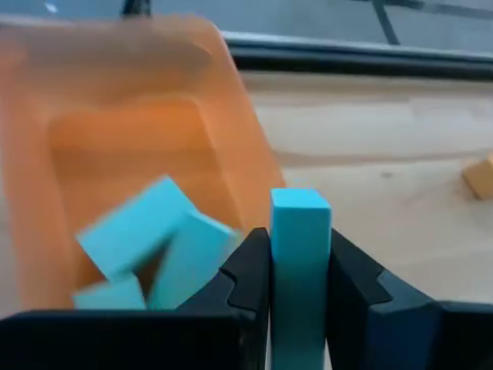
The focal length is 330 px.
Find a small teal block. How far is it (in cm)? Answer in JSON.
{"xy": [122, 239], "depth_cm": 18.2}
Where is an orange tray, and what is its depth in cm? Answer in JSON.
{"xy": [122, 108], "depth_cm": 24.6}
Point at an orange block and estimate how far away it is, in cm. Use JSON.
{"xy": [492, 175], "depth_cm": 29.2}
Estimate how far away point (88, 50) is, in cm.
20.4
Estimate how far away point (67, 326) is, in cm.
3.4
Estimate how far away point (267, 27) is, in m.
1.593
